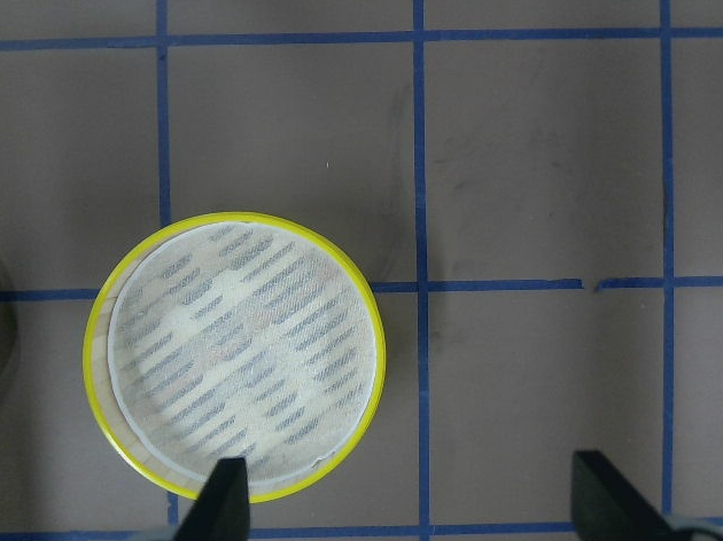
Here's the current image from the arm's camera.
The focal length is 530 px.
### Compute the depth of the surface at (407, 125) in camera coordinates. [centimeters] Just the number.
49.4

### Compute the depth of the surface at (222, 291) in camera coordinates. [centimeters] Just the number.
44.3

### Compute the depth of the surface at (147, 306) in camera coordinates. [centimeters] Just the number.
42.5

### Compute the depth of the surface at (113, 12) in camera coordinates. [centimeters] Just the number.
49.1

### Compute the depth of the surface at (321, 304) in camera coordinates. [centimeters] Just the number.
43.5

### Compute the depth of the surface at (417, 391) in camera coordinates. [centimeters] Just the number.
51.2

